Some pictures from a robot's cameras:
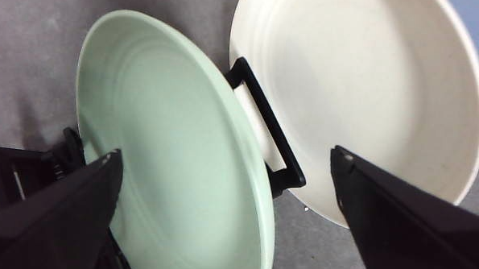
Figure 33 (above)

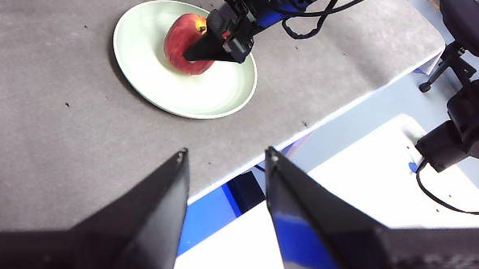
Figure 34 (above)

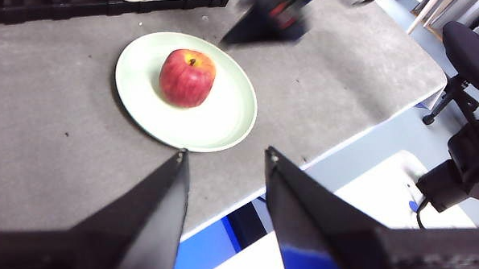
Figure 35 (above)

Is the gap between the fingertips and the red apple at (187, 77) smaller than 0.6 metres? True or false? true
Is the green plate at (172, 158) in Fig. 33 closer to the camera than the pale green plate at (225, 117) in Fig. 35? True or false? true
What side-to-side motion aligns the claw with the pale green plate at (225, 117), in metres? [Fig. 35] 0.002 metres to the left
